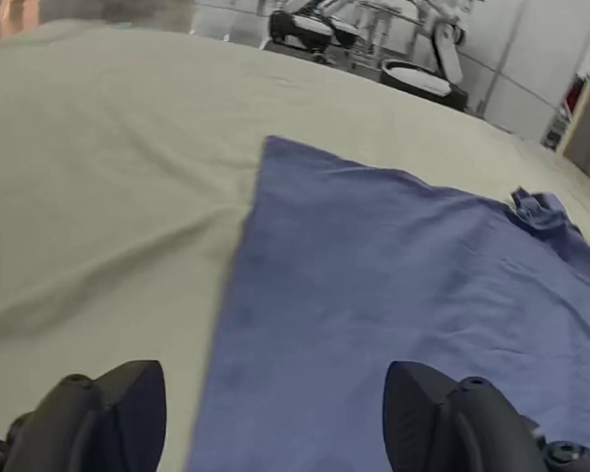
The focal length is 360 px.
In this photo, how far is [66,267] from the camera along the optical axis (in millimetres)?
224

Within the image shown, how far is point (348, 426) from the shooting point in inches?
7.85

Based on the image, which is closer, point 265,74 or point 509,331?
point 509,331

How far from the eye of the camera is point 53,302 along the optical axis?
0.201 meters

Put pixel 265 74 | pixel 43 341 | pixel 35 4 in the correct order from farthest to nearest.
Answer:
pixel 35 4 → pixel 265 74 → pixel 43 341

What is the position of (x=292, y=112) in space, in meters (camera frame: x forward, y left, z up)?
(0.588, 0.003, 0.208)

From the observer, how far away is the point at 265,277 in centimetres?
27.5

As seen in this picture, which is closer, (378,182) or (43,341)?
(43,341)

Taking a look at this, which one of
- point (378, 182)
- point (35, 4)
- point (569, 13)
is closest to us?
point (378, 182)

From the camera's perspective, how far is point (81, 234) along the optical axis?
0.252 metres

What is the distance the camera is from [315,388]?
0.215 meters

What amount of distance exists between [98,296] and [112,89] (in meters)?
0.409

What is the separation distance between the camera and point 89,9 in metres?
3.810

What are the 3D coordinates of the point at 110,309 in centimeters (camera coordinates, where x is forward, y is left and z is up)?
(21.3, 11.9, -5.0)

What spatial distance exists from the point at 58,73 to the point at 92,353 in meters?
0.543

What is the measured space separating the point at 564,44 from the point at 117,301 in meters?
3.514

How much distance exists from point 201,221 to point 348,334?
155mm

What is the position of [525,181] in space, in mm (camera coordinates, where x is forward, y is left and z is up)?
(729, -537, 117)

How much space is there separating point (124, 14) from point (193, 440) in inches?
207.01

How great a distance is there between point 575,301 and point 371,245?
30.9cm

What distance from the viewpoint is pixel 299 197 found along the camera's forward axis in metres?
0.372

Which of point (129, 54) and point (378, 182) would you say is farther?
point (129, 54)

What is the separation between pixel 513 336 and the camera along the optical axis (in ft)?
0.990
